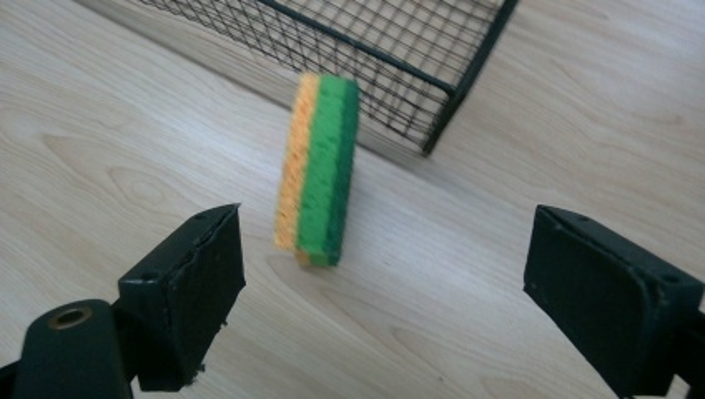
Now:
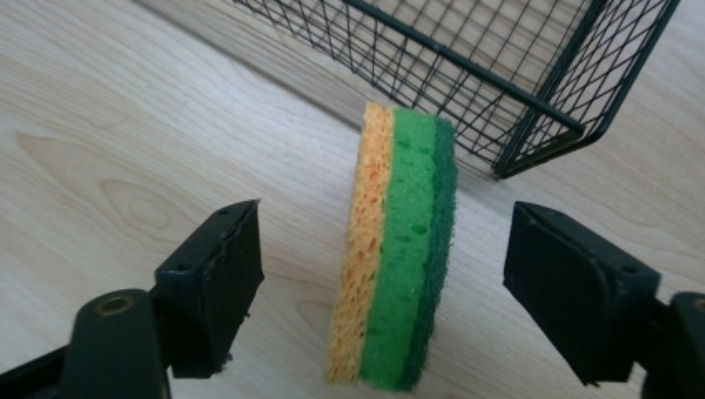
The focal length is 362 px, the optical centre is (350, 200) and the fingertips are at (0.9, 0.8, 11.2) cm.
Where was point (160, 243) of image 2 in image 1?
[156, 215]
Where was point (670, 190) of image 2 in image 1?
[559, 160]
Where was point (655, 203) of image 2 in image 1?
[548, 170]
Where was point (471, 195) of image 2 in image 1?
[407, 170]
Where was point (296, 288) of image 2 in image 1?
[267, 245]
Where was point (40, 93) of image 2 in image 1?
[63, 104]
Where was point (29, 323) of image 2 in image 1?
[42, 284]
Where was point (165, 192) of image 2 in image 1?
[161, 175]
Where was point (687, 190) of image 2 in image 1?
[571, 159]
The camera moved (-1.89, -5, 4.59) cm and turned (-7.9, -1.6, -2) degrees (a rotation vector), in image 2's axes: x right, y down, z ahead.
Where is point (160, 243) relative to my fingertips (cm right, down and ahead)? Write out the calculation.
Match in image 1: (156, 215)
Lens distortion: small
With the camera's turn undone = (156, 215) rotated by (7.9, 1.6, 2) degrees = (168, 159)
Shift in y = 159 - 243 = -84 px
Pixels from centre = 159 - 200 = -41 px
Depth = (focal length * move down - pixels from centre * move ahead) / shift = (362 * (-5) - (-41) * 4.59) / (-84) = (-1810 - (-188.19)) / (-84) = -1621.81 / (-84) = 19.3 cm
Right of the camera = (x - centre x) * depth / focal length = (160 - 350) * 19.3 / 362 = -10.1 cm
Down from the camera = (y - centre y) * depth / focal length = (243 - 200) * 19.3 / 362 = 2.3 cm
From the fingertips = (right, down, depth) - fingertips = (-10.1, 2.3, 19.3) - (0.9, 0.8, 11.2) = (-11.0, 1.5, 8.1) cm
Is that point where the fingertips would close? no
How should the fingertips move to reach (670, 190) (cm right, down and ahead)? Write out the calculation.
Match in image 1: (559, 160)
Lens distortion: small
With the camera's turn undone = (559, 160) rotated by (7.9, 1.6, 2) degrees = (580, 115)
Shift in x = 580 - 670 = -90 px
Pixels from centre = 580 - 350 = 230 px
Depth = (focal length * move right - pixels from centre * move ahead) / shift = (362 * (-1.89) - 230 * 4.59) / (-90) = (-684.18 - 1055.7) / (-90) = -1739.88 / (-90) = 19.3 cm
Right of the camera = (x - centre x) * depth / focal length = (670 - 350) * 19.3 / 362 = 17.1 cm
Down from the camera = (y - centre y) * depth / focal length = (190 - 200) * 19.3 / 362 = -0.5 cm
From the fingertips = (right, down, depth) - fingertips = (17.1, -0.5, 19.3) - (0.9, 0.8, 11.2) = (16.2, -1.3, 8.1) cm
Is that point where the fingertips would close? no
